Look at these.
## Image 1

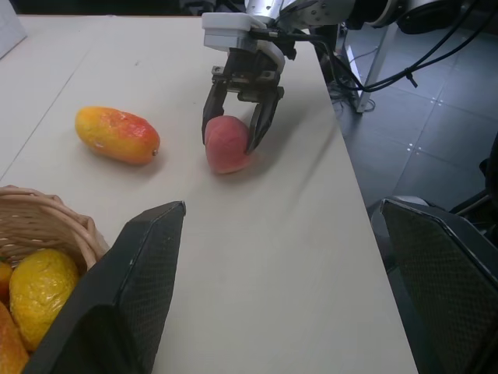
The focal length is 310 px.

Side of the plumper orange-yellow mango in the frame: left.
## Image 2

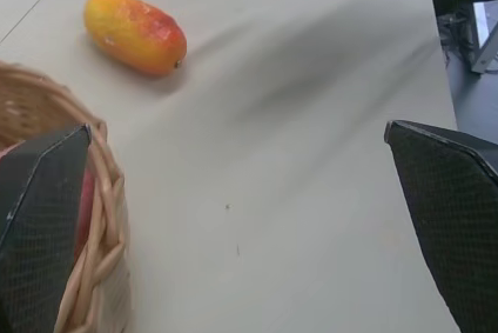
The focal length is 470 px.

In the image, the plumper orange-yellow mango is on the left.
